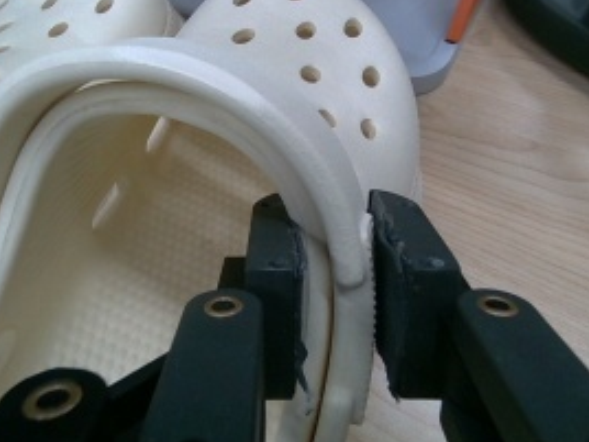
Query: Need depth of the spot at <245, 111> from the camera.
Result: 0.077 m.
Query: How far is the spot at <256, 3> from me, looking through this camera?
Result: 0.163 m.
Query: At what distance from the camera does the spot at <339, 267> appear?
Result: 0.086 m.
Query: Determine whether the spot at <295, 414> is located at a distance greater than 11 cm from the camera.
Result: No.
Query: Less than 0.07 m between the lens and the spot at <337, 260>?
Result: No.
